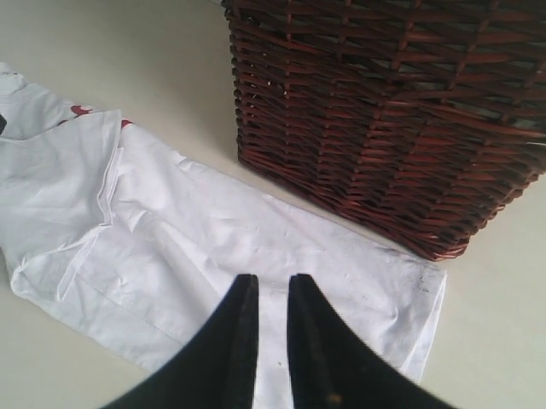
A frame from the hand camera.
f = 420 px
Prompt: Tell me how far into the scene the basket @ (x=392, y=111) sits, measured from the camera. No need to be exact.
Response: 32 centimeters.

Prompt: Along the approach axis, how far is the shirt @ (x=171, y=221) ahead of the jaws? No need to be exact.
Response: 33 centimeters.

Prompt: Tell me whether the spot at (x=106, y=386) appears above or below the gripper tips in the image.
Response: Below.

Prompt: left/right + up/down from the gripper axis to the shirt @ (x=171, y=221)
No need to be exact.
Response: Left by 11 centimeters; down by 13 centimeters.

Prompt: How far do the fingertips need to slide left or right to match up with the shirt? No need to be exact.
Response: Left by 11 centimeters.

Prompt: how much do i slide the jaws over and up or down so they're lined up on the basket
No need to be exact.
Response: Right by 9 centimeters; up by 2 centimeters.

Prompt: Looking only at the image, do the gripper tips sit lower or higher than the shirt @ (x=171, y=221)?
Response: Lower.

